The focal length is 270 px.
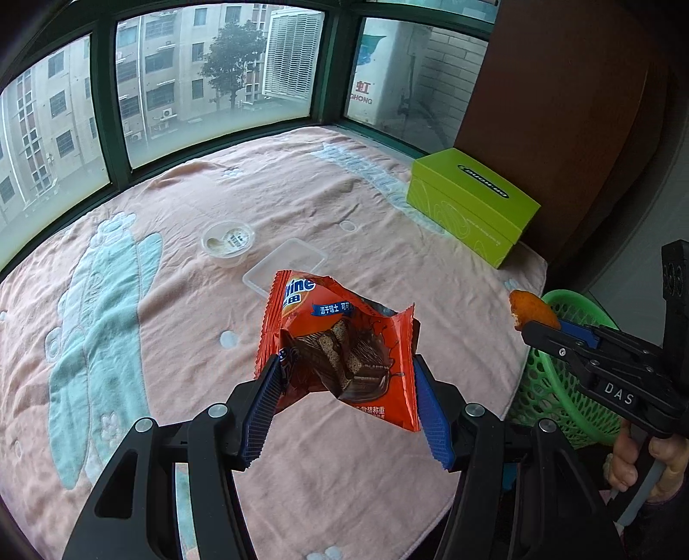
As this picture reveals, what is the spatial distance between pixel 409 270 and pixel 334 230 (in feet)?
0.394

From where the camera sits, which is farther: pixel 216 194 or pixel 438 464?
pixel 216 194

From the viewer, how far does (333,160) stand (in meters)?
0.528

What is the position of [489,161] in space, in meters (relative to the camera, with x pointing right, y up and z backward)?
(0.283, 0.256, -0.411)

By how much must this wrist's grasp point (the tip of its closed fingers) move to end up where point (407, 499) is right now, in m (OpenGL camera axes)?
(0.055, -0.142, -0.041)

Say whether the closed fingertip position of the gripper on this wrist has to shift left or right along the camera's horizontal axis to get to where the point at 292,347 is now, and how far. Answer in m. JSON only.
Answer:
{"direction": "left", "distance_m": 0.022}

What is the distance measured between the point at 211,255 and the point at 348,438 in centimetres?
23.8

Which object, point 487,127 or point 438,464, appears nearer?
point 438,464

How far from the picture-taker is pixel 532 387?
271mm

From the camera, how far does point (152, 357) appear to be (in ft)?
0.709

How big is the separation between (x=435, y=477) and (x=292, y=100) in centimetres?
88.8

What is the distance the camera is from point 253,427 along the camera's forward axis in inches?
2.86

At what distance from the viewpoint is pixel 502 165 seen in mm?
396

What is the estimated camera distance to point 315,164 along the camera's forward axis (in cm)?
50.3

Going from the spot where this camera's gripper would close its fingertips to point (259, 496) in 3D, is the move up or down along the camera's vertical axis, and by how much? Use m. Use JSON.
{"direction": "down", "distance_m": 0.129}

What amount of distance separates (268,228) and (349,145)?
39.3 centimetres

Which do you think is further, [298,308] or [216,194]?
[216,194]

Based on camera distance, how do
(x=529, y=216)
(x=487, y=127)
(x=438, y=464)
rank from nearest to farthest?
(x=438, y=464), (x=529, y=216), (x=487, y=127)

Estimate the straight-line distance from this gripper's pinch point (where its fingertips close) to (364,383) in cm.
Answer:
2.3

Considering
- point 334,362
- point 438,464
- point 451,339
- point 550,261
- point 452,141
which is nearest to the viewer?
point 334,362

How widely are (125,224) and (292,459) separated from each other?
44.1 centimetres

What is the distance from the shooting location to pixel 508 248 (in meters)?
0.337

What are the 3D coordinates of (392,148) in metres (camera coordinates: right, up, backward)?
(0.134, 0.396, -0.642)

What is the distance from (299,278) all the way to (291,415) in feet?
0.462

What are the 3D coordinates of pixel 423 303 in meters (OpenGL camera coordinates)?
(0.096, -0.012, -0.309)

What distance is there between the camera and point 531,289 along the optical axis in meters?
0.358

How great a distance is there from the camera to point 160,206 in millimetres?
365
